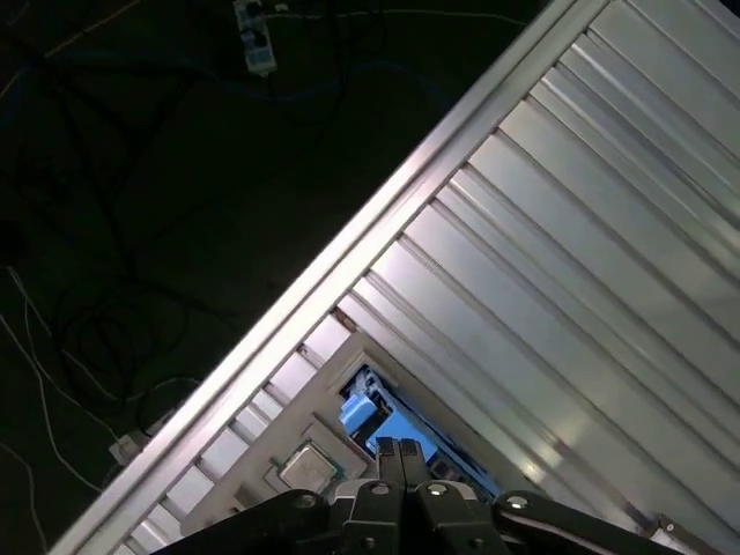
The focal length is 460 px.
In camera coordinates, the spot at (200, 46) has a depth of 1170 mm.
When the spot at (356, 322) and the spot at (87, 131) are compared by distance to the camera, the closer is the spot at (356, 322).
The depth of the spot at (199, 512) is 341 mm.
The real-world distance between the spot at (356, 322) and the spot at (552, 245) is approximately 170 mm.
